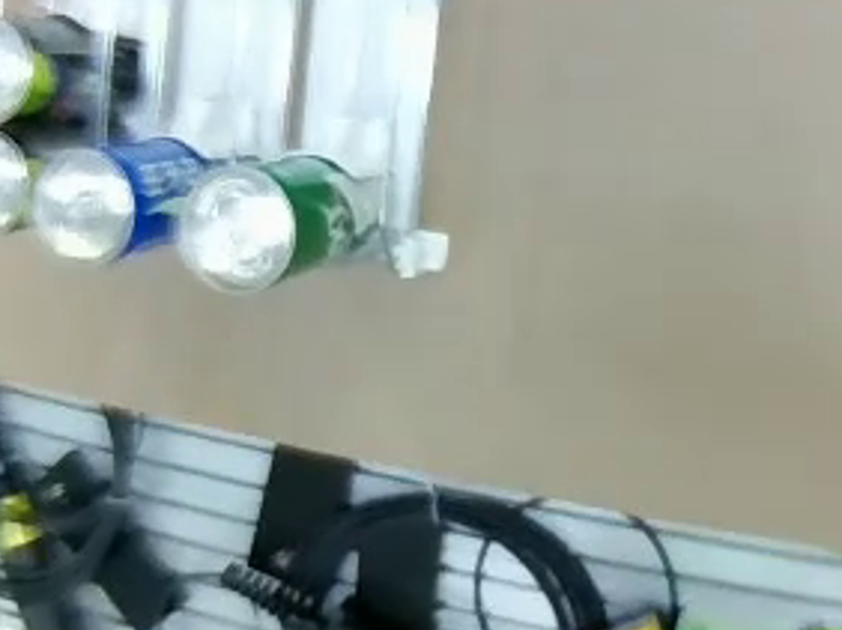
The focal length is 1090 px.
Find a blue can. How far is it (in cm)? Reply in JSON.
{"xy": [105, 204], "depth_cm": 42.8}
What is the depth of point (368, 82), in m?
0.530
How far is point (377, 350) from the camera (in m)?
0.571
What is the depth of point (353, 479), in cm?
75.0
